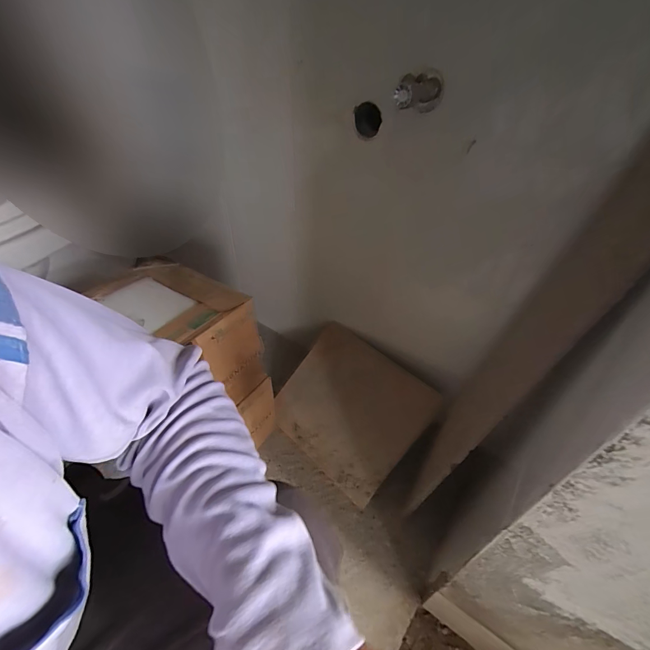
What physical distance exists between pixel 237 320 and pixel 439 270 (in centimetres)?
54.8

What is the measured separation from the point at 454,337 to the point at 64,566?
92.6cm

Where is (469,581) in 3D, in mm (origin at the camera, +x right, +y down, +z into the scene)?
(155, 276, 364)

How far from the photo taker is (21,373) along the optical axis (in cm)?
15.3

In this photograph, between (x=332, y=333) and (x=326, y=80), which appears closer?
(x=326, y=80)

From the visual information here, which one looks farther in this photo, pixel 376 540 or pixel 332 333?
pixel 332 333

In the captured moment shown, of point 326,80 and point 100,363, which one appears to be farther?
point 326,80

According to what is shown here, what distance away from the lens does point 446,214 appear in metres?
0.695

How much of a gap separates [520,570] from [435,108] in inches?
20.30

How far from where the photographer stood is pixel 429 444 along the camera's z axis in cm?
60.0

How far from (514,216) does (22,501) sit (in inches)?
33.50

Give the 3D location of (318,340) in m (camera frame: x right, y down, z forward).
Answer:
(-0.014, 0.034, 0.741)

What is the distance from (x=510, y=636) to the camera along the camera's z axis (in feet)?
1.233

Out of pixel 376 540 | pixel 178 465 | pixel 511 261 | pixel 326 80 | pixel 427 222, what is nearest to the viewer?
pixel 178 465

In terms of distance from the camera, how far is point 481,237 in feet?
2.492

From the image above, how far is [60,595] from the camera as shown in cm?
19.7

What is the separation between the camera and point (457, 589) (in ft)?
1.287

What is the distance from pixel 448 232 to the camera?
73.9 centimetres

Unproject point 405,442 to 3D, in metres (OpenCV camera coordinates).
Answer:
(0.146, 0.214, 0.615)

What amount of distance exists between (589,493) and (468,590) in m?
0.256

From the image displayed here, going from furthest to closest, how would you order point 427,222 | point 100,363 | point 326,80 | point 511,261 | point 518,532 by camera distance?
point 511,261
point 427,222
point 326,80
point 518,532
point 100,363

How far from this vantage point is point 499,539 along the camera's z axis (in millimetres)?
292

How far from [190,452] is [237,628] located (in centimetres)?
10.7
